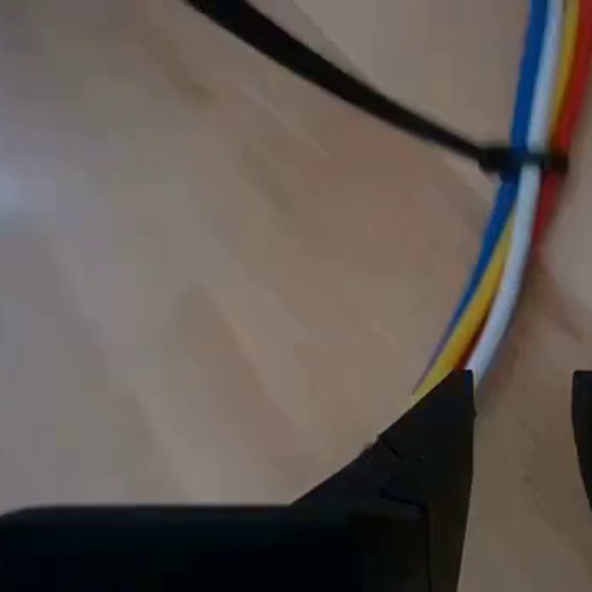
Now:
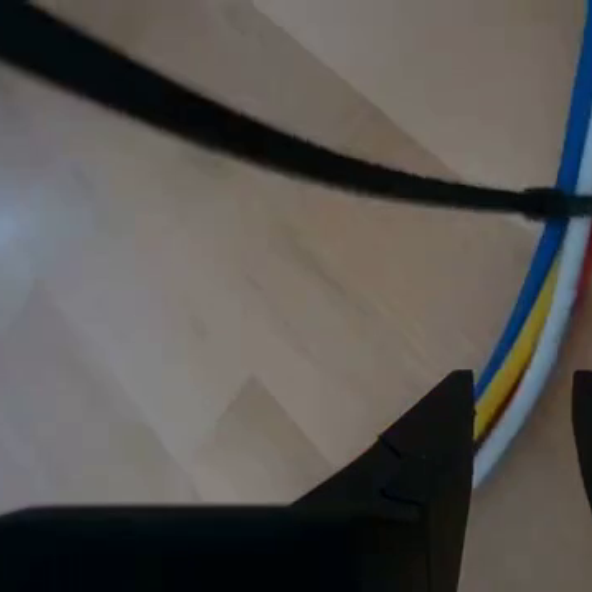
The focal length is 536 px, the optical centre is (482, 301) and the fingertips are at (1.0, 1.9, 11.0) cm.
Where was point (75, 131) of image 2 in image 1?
[80, 68]
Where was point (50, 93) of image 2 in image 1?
[63, 32]
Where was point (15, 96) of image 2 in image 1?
[31, 32]
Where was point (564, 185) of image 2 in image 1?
[517, 142]
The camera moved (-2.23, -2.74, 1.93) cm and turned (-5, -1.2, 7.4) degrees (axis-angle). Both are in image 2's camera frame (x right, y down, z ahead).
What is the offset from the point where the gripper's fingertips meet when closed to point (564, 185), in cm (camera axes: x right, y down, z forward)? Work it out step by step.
Match in image 1: (517, 142)
Lens distortion: small
Corrected for the turn = (517, 142) rotated by (5, 1.2, -7.4) degrees = (505, 85)
Disparity in y = 85 - 185 = -100 px
Pixels from centre = 85 - 301 = -216 px
Depth = (focal length * move down - pixels from centre * move ahead) / disparity = (536 * (-2.74) - (-216) * 1.93) / (-100) = (-1468.64 - (-416.88)) / (-100) = -1051.76 / (-100) = 10.5 cm
Right of the camera = (x - centre x) * depth / focal length = (564 - 482) * 10.5 / 536 = 1.6 cm
Down from the camera = (y - centre y) * depth / focal length = (185 - 301) * 10.5 / 536 = -2.3 cm
Offset = (right, down, depth) - fingertips = (1.6, -2.3, 10.5) - (1.0, 1.9, 11.0) = (0.6, -4.2, -0.5) cm
Between the fingers? no
